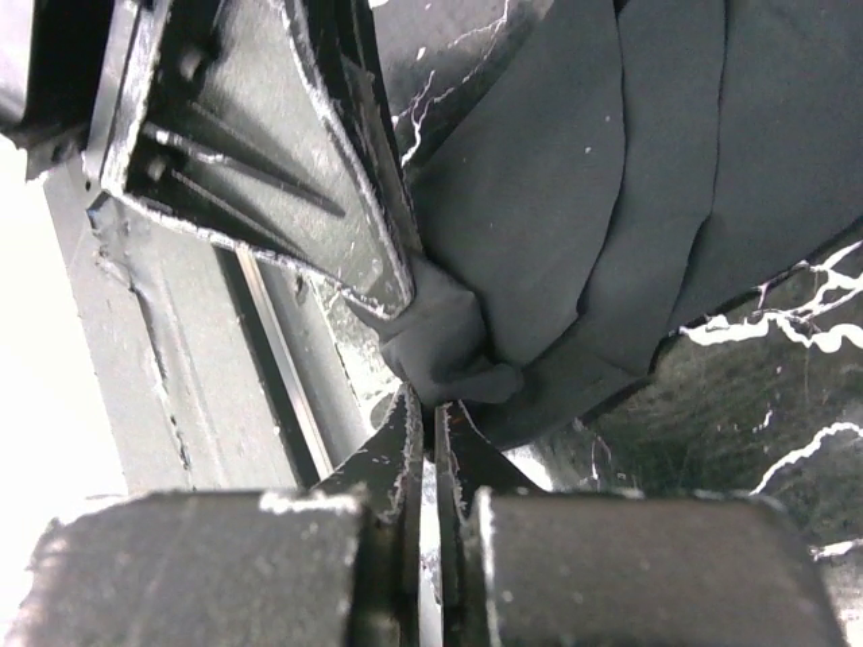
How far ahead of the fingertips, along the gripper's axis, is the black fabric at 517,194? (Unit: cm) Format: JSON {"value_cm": 5.3}
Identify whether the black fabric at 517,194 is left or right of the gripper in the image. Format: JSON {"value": "right"}
